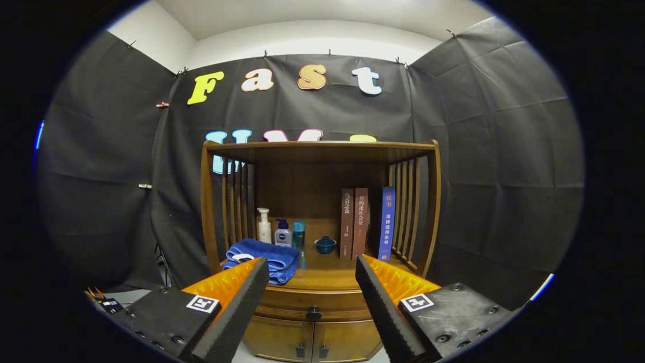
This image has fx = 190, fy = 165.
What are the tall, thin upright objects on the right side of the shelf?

Books

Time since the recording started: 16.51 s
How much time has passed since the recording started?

16.51 seconds have passed since the recording started.

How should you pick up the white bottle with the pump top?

Grip its body, not the pump

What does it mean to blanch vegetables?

Boil briefly, then cool in ice water

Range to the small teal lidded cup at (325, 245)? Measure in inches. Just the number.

23.7

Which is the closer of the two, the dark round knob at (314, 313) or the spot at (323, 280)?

dark round knob

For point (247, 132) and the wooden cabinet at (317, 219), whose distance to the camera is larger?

point (247, 132)

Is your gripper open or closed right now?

Open

